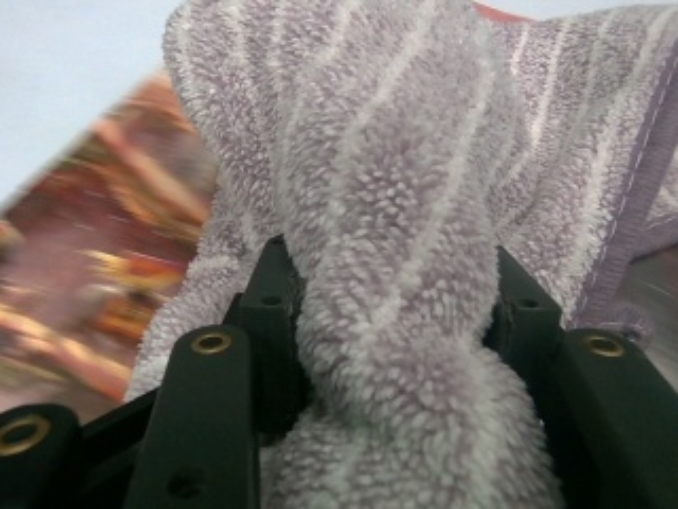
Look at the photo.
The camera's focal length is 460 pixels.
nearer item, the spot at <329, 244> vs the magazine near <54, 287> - the spot at <329, 244>
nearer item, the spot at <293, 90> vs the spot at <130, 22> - the spot at <293, 90>
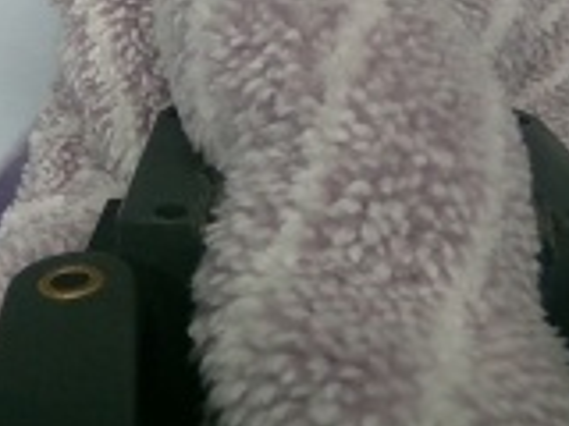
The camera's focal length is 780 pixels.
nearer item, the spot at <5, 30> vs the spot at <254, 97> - the spot at <254, 97>
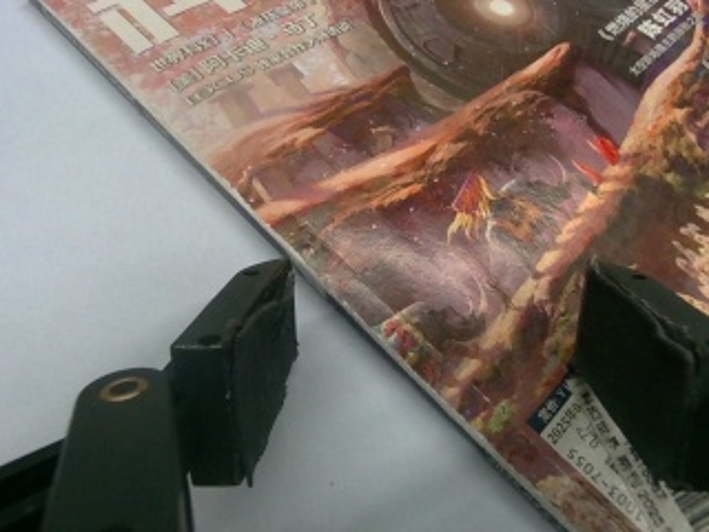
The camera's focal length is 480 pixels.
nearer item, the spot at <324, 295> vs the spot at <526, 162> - the spot at <324, 295>
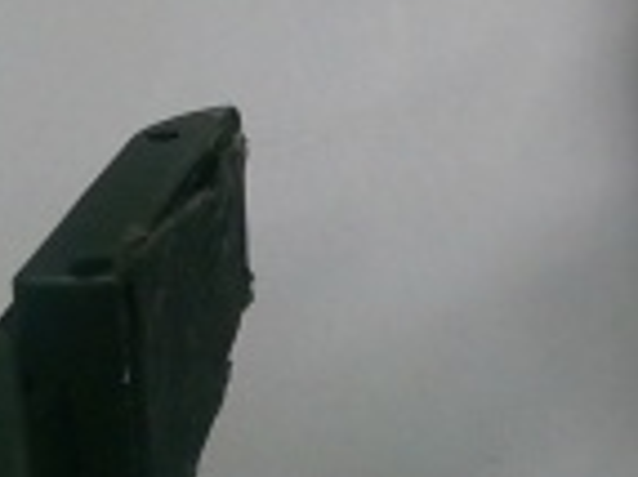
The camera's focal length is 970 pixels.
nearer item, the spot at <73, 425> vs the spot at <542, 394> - the spot at <73, 425>
